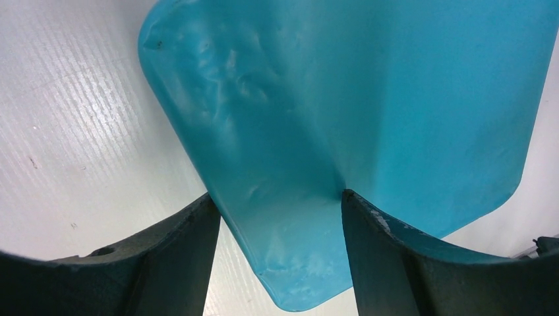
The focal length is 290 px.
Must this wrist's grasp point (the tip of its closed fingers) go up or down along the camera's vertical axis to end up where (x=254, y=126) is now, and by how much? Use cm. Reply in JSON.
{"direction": "up", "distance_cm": 3.2}

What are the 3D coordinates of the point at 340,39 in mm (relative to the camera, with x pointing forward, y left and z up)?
(115, -23, 49)

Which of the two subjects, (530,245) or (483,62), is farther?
(530,245)

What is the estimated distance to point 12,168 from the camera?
5.60 inches

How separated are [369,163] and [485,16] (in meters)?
0.094

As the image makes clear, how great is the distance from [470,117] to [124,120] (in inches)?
7.55

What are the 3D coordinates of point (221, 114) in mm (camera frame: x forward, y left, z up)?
(108, 24, 17)

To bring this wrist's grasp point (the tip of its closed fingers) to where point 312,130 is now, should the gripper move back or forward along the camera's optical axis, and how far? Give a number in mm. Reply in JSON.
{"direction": "back", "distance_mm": 24}

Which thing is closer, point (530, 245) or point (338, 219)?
point (338, 219)

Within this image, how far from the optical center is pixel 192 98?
0.336 ft

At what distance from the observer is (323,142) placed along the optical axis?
13.0 centimetres

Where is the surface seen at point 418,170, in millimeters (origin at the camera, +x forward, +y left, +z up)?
(161, -76, -7)

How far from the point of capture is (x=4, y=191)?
14.5 cm

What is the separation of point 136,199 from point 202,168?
84 millimetres

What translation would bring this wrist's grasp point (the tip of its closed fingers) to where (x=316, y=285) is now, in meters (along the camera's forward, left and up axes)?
(0.021, -0.021, -0.057)

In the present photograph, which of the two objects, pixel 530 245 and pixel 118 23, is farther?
pixel 530 245

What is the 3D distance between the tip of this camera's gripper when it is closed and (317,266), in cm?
5.0

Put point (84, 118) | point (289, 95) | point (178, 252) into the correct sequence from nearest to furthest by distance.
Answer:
point (178, 252)
point (289, 95)
point (84, 118)

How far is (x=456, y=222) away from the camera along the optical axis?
0.191 metres

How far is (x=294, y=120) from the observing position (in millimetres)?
120

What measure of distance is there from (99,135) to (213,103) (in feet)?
0.276

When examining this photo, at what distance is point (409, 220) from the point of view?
174mm

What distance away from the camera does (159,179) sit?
6.79 inches

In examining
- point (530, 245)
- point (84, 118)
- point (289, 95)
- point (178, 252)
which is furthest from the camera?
point (530, 245)

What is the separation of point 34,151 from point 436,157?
0.214 metres

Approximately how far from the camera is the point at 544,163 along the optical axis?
331 millimetres

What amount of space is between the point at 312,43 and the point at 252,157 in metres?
0.051
